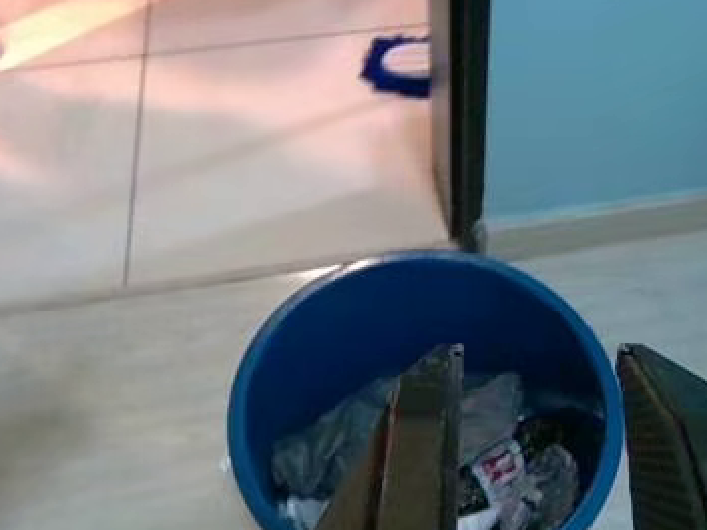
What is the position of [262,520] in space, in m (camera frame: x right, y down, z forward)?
(-0.060, 0.174, 0.571)

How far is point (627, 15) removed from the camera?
78.1cm

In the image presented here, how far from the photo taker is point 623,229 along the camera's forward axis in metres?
1.009

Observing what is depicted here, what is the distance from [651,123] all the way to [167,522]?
0.668 m

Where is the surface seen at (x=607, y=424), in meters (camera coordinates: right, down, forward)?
(0.187, 0.118, 0.588)

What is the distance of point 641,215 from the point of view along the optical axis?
0.994 m

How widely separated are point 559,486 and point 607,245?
0.473 metres

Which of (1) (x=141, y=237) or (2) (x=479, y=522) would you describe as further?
(1) (x=141, y=237)

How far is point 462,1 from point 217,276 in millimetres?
471

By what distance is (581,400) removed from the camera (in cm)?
64.1

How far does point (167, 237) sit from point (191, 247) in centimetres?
3.8

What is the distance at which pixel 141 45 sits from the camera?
1.376 metres

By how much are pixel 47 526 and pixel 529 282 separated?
55.9cm

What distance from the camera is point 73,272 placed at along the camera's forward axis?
108.1 centimetres

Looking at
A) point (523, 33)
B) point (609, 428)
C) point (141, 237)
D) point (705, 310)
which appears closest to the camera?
point (609, 428)

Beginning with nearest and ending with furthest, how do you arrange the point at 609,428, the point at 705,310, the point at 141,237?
1. the point at 609,428
2. the point at 705,310
3. the point at 141,237

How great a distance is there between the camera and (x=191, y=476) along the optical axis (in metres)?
0.893

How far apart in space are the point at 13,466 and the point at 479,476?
20.78 inches

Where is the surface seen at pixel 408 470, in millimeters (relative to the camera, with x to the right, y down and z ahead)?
(5, 20, 80)

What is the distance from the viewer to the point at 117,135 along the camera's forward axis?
124.3 cm

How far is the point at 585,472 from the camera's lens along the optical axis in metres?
0.612

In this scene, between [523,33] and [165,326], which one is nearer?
[523,33]
